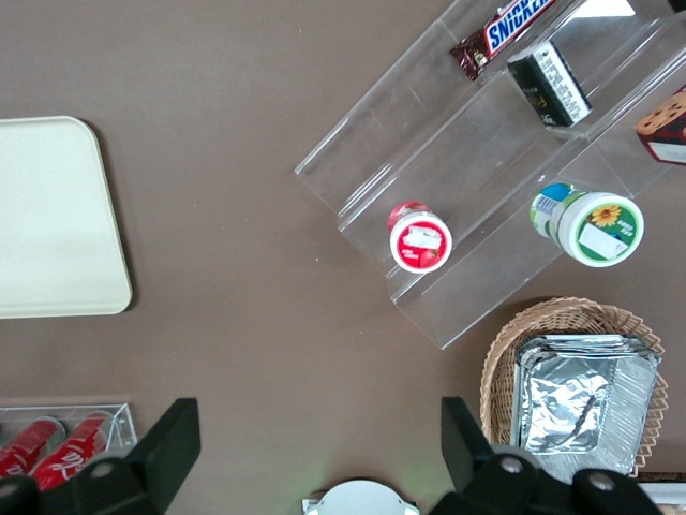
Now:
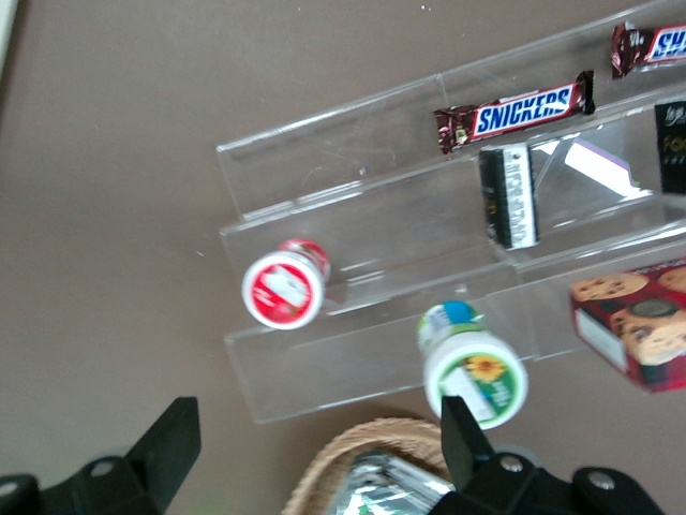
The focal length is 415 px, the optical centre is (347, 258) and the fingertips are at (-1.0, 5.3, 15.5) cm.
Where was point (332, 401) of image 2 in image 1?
[490, 306]
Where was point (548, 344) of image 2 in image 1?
[635, 181]
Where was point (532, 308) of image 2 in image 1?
[608, 160]
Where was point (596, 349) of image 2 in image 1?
[681, 162]
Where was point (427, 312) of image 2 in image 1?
[532, 205]
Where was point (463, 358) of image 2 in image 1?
[587, 216]
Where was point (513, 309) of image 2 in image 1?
[596, 168]
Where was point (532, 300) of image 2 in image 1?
[605, 155]
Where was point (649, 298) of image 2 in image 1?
out of view
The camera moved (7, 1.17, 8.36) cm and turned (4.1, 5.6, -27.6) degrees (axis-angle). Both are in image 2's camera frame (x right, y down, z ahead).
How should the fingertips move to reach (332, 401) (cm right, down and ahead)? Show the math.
Match in image 1: (490, 306)
Lens distortion: small
Corrected for the turn = (490, 306) rotated by (-4.1, -5.6, 27.6) degrees = (405, 385)
Parallax in x = 405 - 332 = 73 px
Pixels from centre = 405 - 347 = 58 px
Depth = (focal length · move right - pixels from centre · move ahead) / parallax = (415 · 7 - 58 · 8.36) / 73 = (2905 - 484.88) / 73 = 2420.12 / 73 = 33.2 cm
Right of the camera ≈ -1.2 cm
Down from the camera ≈ 11.6 cm
From the fingertips = (right, down, depth) - fingertips = (-1.2, 11.6, 33.2) - (-1.0, 5.3, 15.5) = (-0.2, 6.3, 17.7) cm
Would closing now pinch that exact spot? no
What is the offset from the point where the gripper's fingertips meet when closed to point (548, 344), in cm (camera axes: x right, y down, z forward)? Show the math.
Match in image 1: (635, 181)
Lens distortion: small, but there's too little parallax to triangulate reliably
Depth ≈ 31.0 cm
Right of the camera ≈ 15.1 cm
Down from the camera ≈ 6.6 cm
From the fingertips = (right, down, depth) - fingertips = (15.1, 6.6, 31.0) - (-1.0, 5.3, 15.5) = (16.1, 1.3, 15.5) cm
Would closing now pinch that exact spot? no
